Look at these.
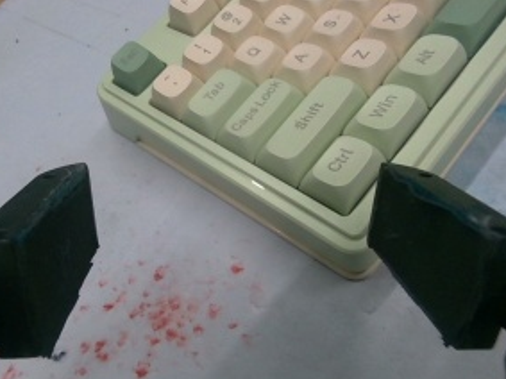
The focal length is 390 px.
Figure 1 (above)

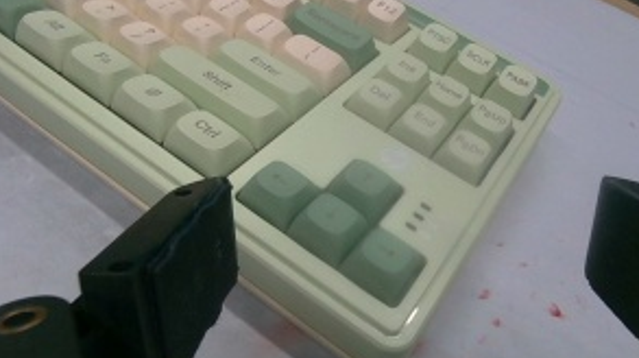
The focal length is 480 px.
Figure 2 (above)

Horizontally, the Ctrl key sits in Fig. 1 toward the right.
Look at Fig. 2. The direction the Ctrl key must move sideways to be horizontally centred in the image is right.
